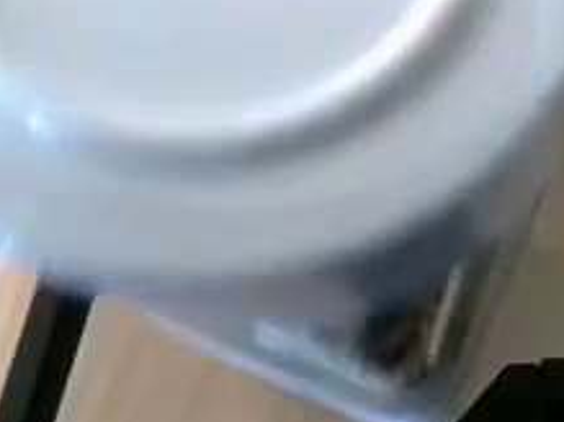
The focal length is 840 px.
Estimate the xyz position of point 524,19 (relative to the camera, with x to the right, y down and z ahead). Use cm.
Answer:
(2.0, -1.6, 6.7)

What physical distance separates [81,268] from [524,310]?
9.3cm

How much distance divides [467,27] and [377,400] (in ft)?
0.290

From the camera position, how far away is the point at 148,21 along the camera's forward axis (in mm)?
70

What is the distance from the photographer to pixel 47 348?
173mm

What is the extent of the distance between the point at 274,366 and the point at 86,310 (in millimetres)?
38

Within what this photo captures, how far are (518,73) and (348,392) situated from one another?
0.287 feet

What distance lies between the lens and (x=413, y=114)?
2.65 inches

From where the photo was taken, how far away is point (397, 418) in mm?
140

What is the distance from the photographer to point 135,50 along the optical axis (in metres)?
0.070

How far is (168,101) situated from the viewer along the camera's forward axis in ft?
0.223

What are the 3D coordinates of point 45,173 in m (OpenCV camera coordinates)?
(-0.018, -0.003, 0.071)

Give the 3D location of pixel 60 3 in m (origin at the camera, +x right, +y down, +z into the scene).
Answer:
(-0.017, -0.016, 0.072)

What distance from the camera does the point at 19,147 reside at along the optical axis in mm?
71

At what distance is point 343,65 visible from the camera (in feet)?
0.220

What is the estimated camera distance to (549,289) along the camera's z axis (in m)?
0.142
